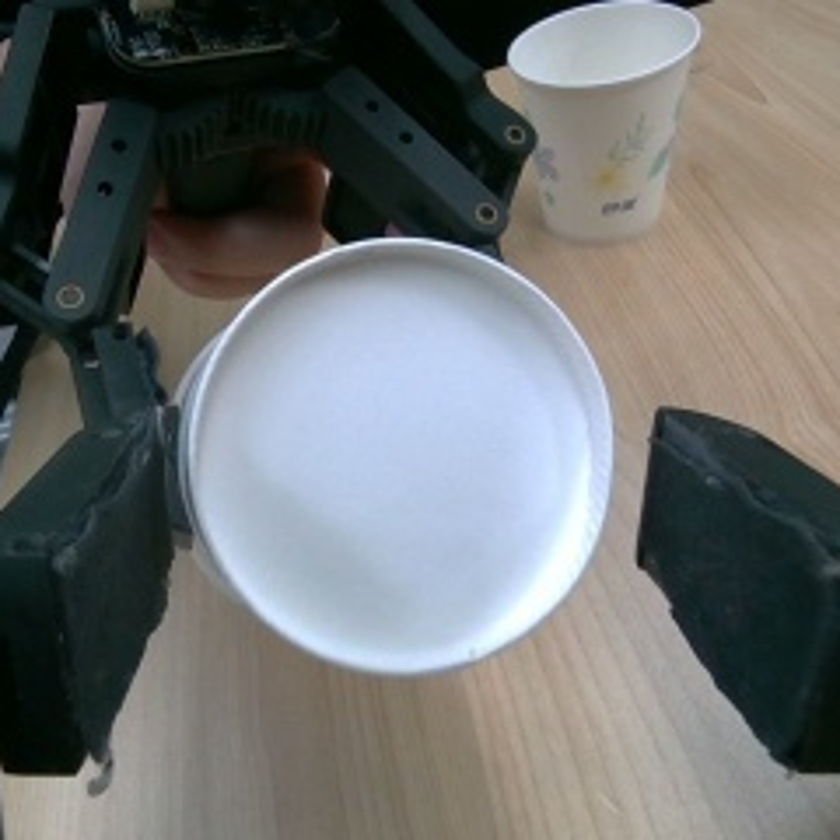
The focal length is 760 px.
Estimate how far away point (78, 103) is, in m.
0.155
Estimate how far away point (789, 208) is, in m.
0.330
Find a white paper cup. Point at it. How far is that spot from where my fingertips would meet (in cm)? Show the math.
Where the fingertips would meet: at (405, 464), depth ~ 11.2 cm
White paper cup: at (393, 449), depth ~ 9.6 cm
Ahead = object depth - fingertip depth = 9.6 - 11.2 = -1.6 cm
Right of the fingertips ~ -0.3 cm
Down from the fingertips ~ -0.3 cm
Distance = sqrt(ahead**2 + right**2 + down**2) = sqrt((-1.6)**2 + (-0.3)**2 + (-0.3)**2) = 1.7 cm
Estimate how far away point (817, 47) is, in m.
0.407
